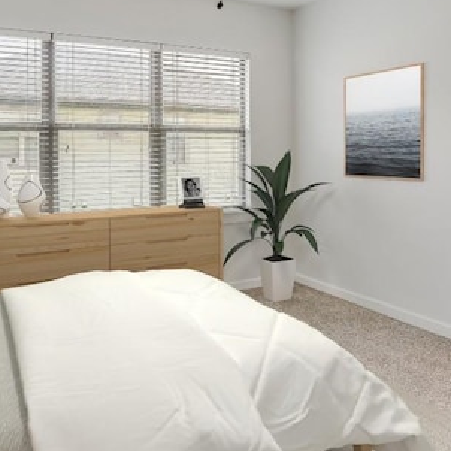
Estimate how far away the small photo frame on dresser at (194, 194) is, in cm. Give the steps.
Edges: (193, 176), (193, 208)
Physical span ≈ 25.0 cm
Span in the image = 208 − 176 = 32 px
Focal length ≈ 510 px
Depth = focal length × physical span ÷ span in the image = 510 × 25.0 ÷ 32 = 398.4 cm
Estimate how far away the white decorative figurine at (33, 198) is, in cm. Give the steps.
Edges: (31, 175), (31, 216)
Physical span ≈ 28.1 cm
Span in the image = 216 − 175 = 41 px
Depth = focal length × physical span ÷ span in the image = 510 × 28.1 ÷ 41 = 349.5 cm
